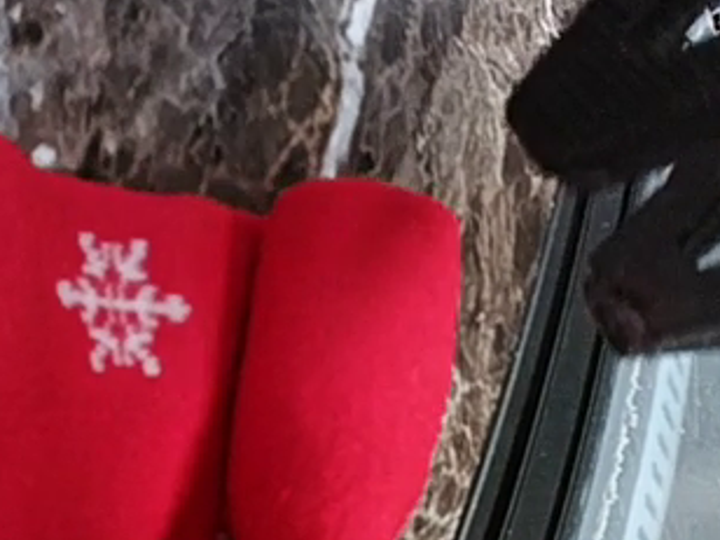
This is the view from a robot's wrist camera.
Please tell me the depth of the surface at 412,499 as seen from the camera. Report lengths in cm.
8.9cm
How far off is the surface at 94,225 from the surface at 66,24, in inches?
1.0in
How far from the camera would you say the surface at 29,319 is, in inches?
2.7in
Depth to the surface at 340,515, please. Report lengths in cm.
8.3cm
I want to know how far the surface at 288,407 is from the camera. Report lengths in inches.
3.3in
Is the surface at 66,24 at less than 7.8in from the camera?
yes
